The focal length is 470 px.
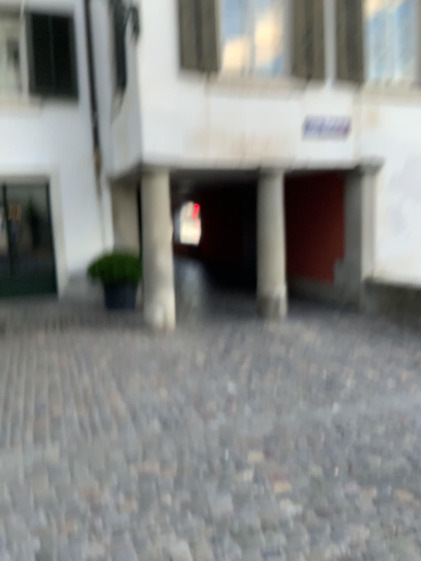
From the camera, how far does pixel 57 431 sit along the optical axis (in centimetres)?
302

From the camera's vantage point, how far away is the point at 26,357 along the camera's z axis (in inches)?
176

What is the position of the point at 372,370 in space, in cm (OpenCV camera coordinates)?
(147, 87, 425)

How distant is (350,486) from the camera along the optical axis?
2432mm

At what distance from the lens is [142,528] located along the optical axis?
210cm

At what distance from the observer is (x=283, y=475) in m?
2.52

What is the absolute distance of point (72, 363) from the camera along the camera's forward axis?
4297mm

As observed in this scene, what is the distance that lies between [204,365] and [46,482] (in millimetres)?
2061

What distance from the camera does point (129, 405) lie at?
11.2ft

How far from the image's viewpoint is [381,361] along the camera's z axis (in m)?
4.50

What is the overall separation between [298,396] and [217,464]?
119 centimetres

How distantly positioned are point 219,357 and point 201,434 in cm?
163

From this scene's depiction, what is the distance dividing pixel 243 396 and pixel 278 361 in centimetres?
97

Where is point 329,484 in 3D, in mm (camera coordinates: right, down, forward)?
(619, 1090, 2447)

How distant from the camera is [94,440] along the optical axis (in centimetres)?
290

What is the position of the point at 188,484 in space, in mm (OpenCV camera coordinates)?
(-108, 1084, 2432)

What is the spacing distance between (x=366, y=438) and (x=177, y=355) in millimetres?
2127
